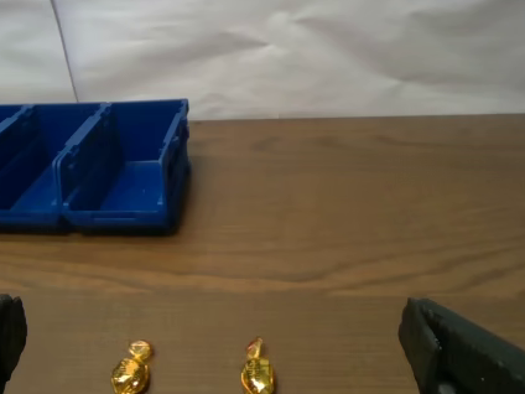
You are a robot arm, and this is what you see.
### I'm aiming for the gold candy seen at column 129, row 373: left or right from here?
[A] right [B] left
B

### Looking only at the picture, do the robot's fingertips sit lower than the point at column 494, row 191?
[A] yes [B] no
A

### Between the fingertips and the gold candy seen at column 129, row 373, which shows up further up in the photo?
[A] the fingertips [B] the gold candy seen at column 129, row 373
A

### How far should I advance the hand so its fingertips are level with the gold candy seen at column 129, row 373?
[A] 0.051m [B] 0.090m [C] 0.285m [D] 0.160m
B

